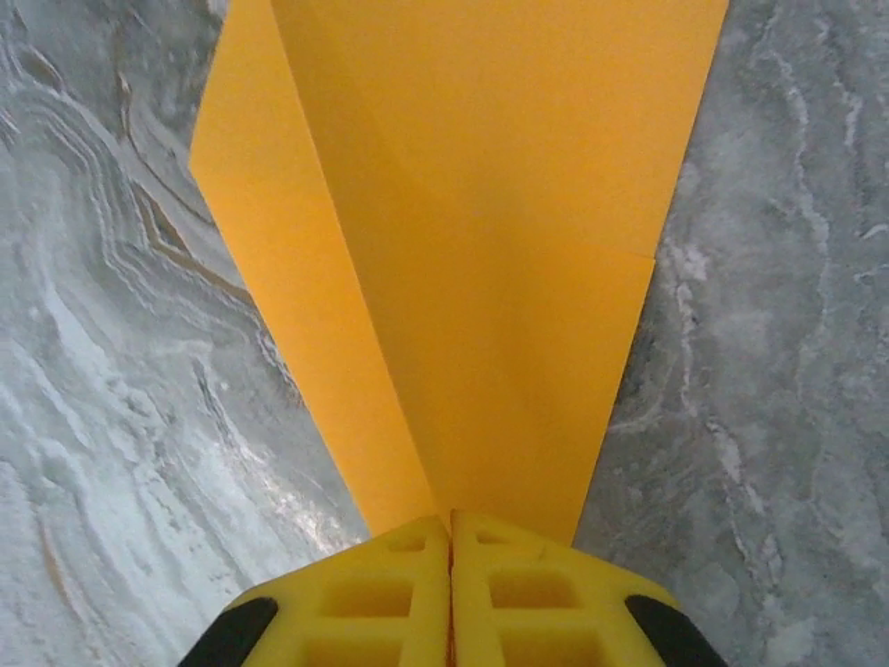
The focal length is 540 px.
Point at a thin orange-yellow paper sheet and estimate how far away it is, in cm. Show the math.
Position in the image: (436, 179)
Endpoints: (230, 249), (650, 271)
Apparent size = sqrt((650 - 230)^2 + (271 - 249)^2) = 421 px
Actual size: about 8.4 cm
Depth = focal length * actual size / apparent size = 540 * 8.4 / 421 = 10.8 cm
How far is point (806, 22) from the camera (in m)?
0.091
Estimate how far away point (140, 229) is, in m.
0.120
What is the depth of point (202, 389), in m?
0.115
